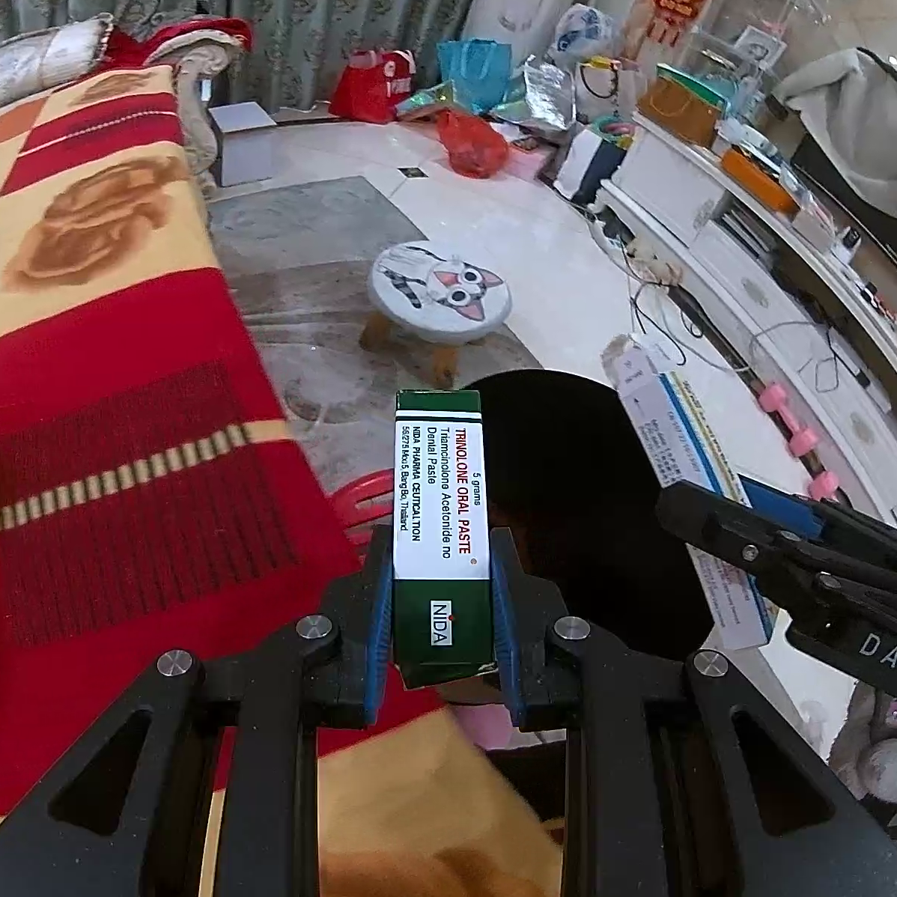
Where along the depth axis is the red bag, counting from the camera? 146.1cm
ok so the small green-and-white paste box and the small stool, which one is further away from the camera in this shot the small stool
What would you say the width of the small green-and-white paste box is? 2.4cm
